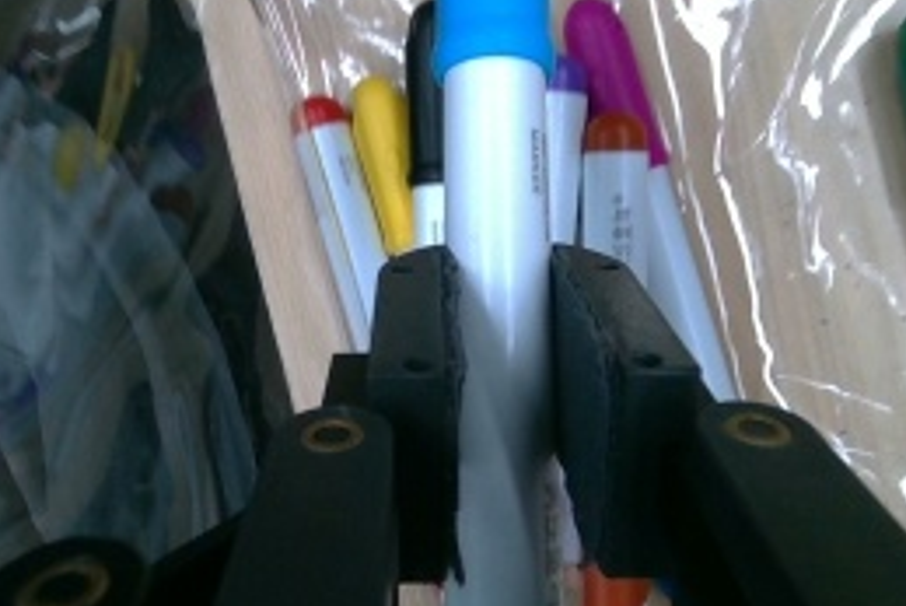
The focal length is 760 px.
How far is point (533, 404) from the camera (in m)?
0.096
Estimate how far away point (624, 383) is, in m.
0.075
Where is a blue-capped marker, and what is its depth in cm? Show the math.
Pixel: (491, 50)
Edges: (455, 256), (546, 254)
Size in the image = √((546 - 455)² + (256 - 254)²) = 91 px
Physical size ≈ 1.3 cm
Depth = focal length × physical size / size in the image = 760 × 1.3 / 91 = 10.9 cm
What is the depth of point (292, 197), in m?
0.214
